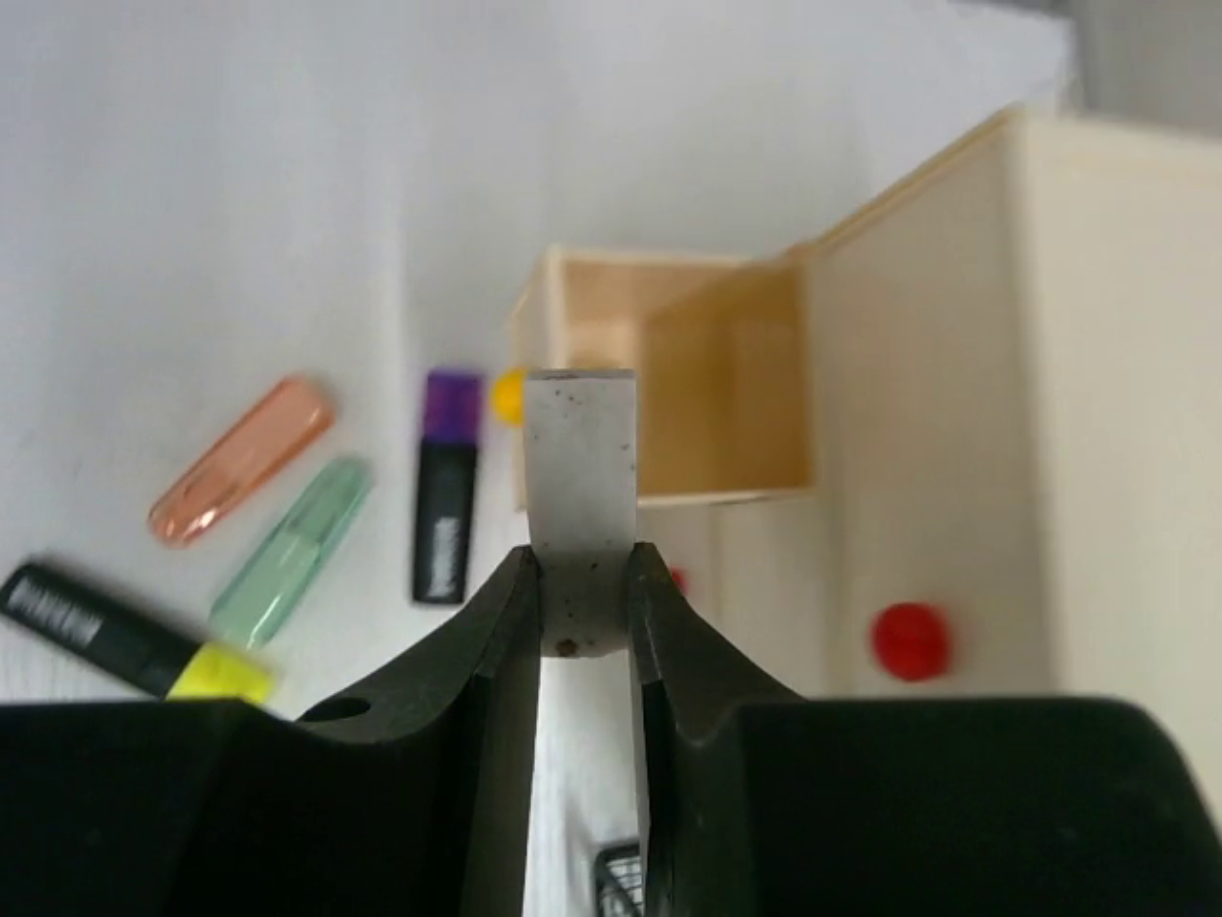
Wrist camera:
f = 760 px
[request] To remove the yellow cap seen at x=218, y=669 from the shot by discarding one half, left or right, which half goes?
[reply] left
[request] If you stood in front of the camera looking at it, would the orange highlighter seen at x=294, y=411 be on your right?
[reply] yes
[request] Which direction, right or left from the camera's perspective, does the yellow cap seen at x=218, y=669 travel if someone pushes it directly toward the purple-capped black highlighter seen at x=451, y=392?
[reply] right
